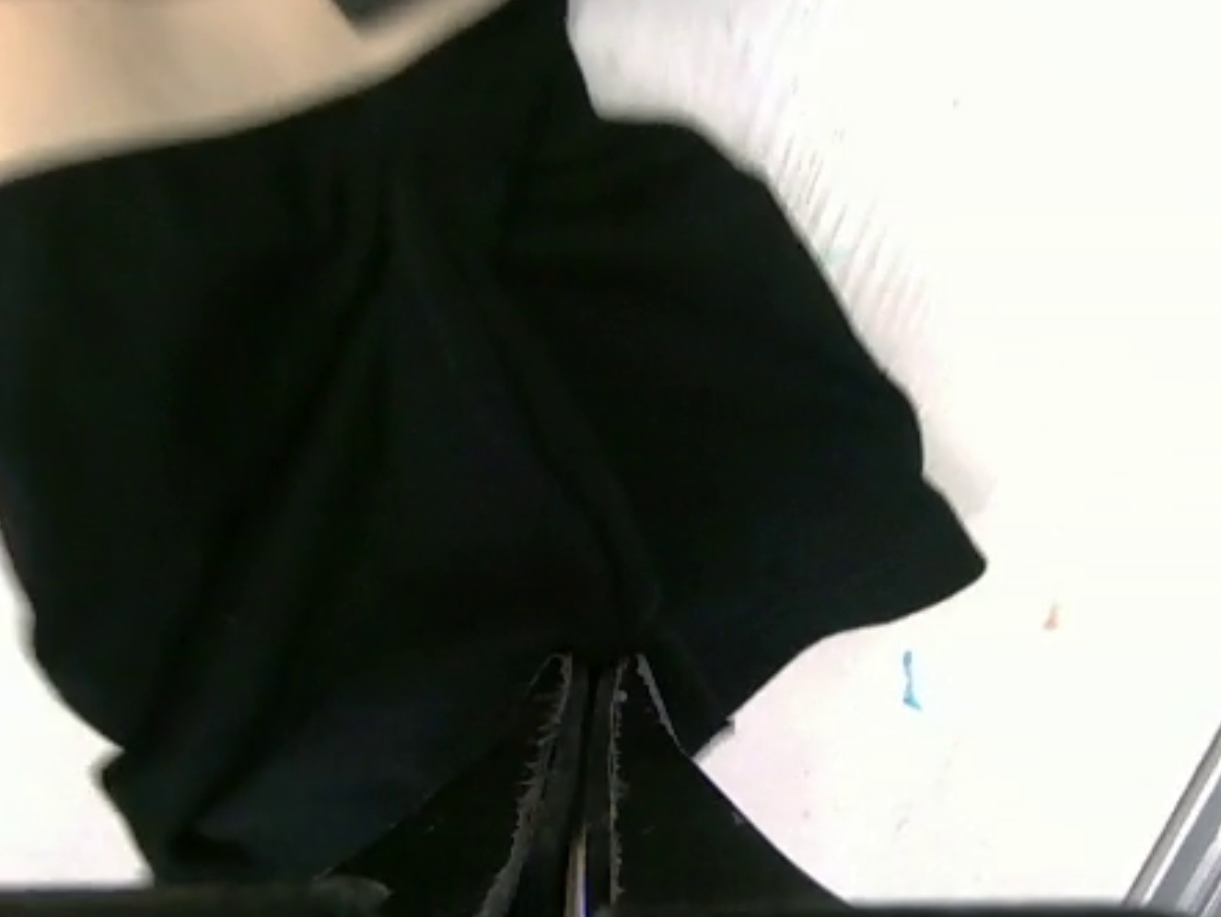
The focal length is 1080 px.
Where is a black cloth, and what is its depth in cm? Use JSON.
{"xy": [426, 385], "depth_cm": 21.6}
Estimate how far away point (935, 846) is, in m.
0.276
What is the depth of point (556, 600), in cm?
22.8
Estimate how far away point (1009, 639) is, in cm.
25.8
